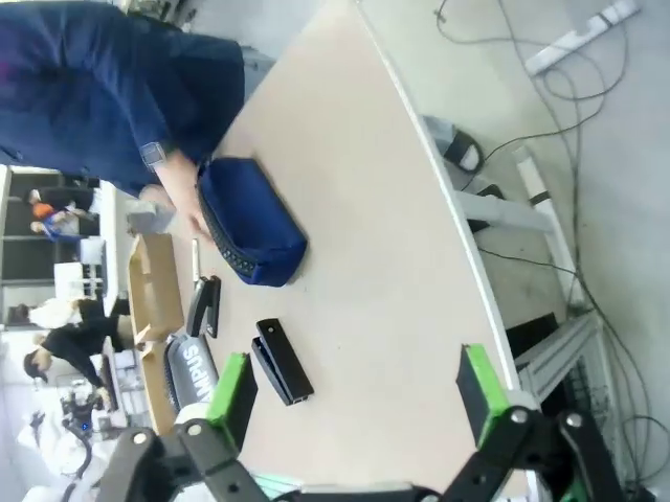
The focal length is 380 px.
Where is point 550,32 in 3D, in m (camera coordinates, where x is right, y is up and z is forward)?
(0.693, 0.730, 0.917)

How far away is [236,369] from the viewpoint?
0.136 m

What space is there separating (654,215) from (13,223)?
6.315 meters

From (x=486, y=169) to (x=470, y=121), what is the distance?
18.6cm

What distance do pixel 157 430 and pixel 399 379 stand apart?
784 mm

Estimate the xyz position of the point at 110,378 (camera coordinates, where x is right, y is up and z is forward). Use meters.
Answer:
(-1.639, -0.869, 2.305)

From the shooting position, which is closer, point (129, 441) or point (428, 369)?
point (129, 441)

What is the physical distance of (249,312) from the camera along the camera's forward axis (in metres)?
0.579

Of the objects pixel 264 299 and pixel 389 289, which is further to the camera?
pixel 264 299

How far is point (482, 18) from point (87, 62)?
1.260 m

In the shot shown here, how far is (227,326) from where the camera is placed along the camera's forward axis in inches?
25.50

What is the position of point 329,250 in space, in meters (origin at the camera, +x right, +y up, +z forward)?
(-0.007, 0.010, 0.433)

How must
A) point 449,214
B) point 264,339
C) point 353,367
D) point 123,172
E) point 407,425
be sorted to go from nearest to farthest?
point 449,214, point 407,425, point 353,367, point 264,339, point 123,172

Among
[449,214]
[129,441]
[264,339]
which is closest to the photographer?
[129,441]

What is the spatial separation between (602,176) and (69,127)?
51.32 inches

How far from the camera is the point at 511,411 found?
0.102 meters

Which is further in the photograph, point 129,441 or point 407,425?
point 407,425

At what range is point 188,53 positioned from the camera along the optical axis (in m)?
0.617

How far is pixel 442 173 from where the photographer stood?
0.326 meters

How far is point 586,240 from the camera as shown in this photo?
0.925m

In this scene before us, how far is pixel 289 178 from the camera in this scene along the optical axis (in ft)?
1.615

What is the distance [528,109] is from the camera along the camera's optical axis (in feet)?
3.374

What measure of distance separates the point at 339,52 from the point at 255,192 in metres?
0.215
